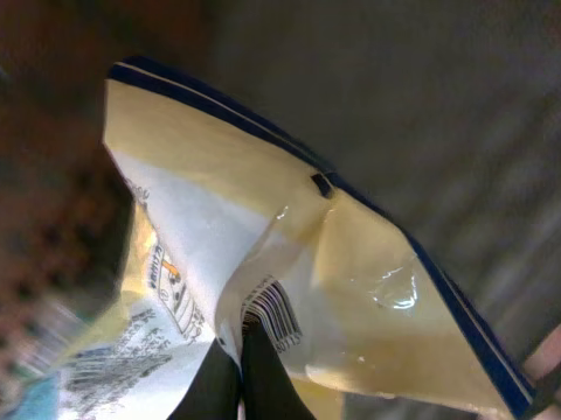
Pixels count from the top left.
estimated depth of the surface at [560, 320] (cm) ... 23.1
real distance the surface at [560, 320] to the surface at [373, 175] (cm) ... 13.7
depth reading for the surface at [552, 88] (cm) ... 21.2
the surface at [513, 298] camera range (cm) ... 23.1
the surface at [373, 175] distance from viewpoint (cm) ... 21.8
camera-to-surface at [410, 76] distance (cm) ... 20.8
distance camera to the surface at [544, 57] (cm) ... 21.0
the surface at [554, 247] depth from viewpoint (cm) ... 22.6
